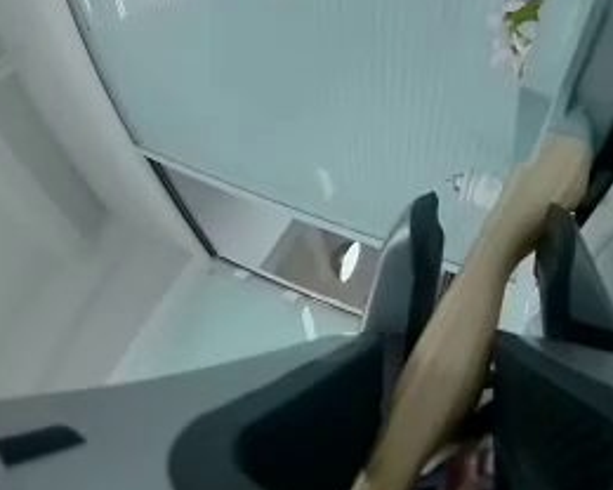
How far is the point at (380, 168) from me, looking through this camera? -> 0.884 meters
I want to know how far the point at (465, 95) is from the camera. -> 0.581 meters
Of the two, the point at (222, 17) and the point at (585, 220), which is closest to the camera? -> the point at (585, 220)
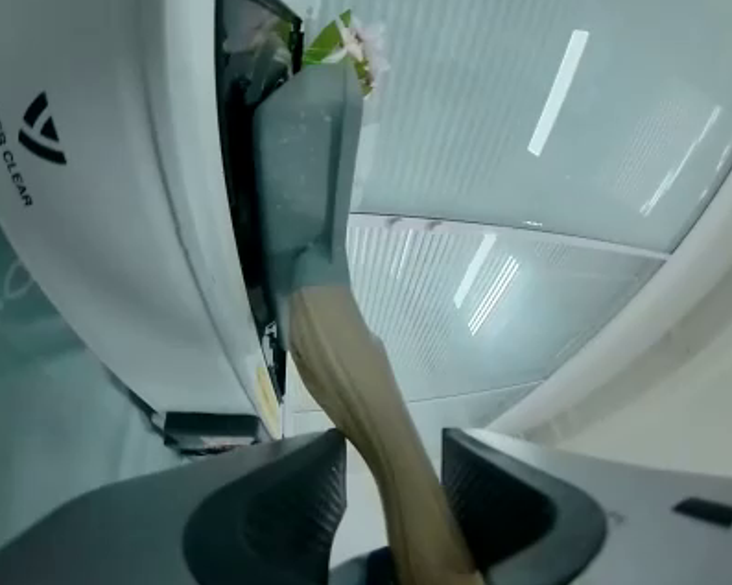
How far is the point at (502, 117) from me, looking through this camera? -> 0.459 meters
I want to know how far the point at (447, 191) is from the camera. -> 0.572 meters
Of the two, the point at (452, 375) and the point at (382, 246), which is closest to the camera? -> the point at (382, 246)
